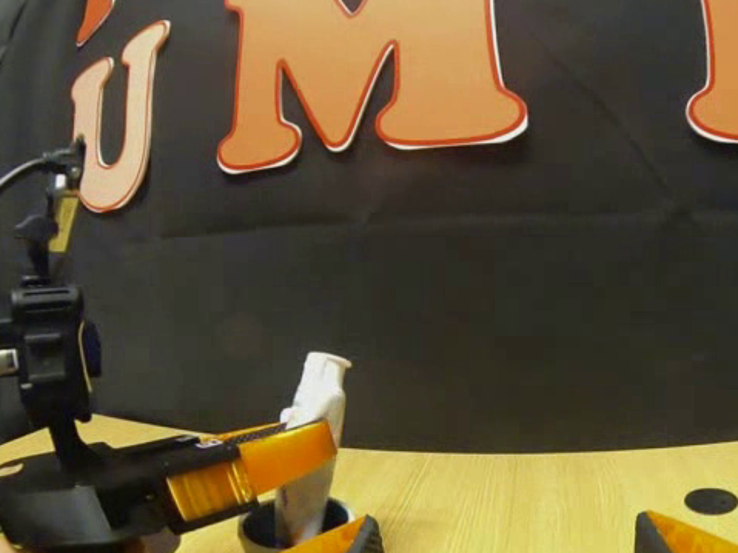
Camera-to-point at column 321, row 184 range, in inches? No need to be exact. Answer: about 22 inches
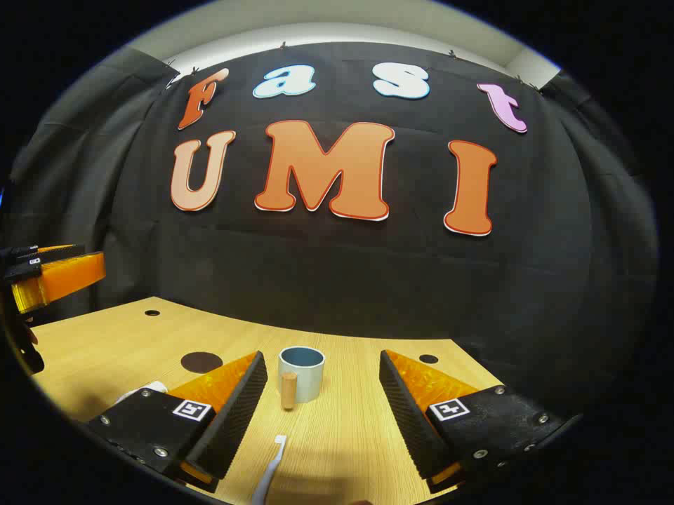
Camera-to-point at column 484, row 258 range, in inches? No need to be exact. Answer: about 22 inches
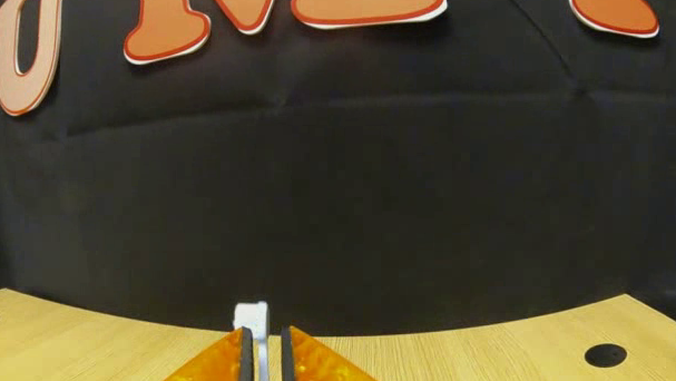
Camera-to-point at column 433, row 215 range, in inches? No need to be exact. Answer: about 14 inches
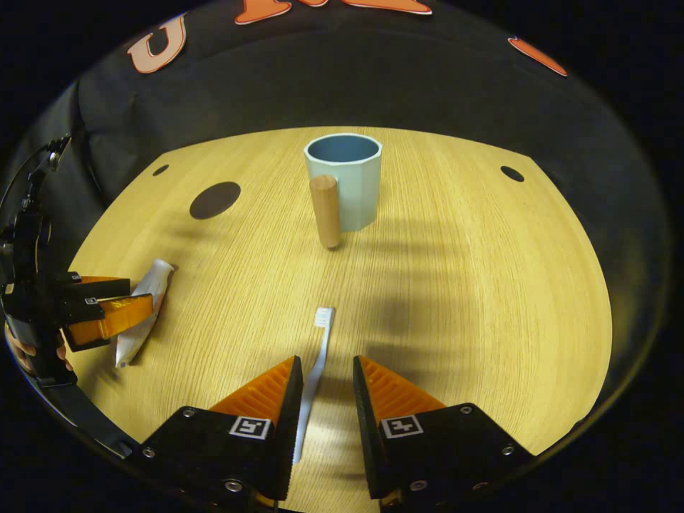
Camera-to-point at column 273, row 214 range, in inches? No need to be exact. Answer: about 10 inches
